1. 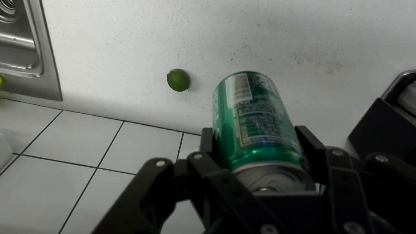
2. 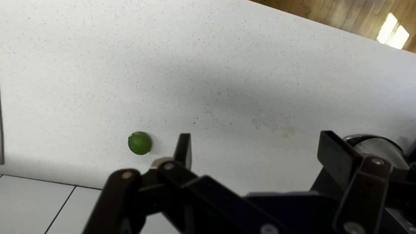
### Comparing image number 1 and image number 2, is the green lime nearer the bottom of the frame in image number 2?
Yes.

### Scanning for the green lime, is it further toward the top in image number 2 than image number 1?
No.

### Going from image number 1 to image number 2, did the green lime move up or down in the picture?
Down.

